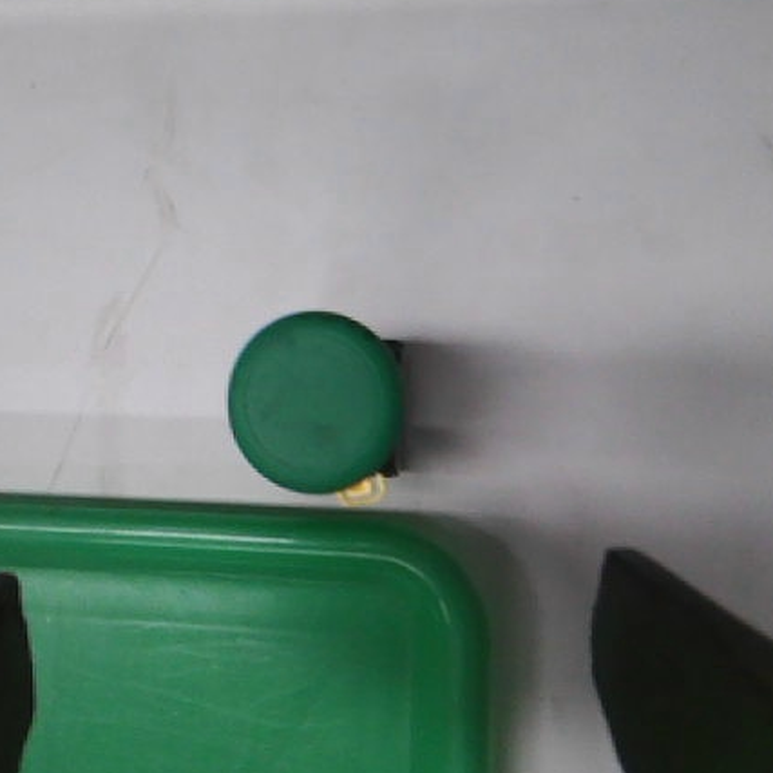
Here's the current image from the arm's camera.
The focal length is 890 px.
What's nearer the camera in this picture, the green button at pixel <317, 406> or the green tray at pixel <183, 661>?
green button

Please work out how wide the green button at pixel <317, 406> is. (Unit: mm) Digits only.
38

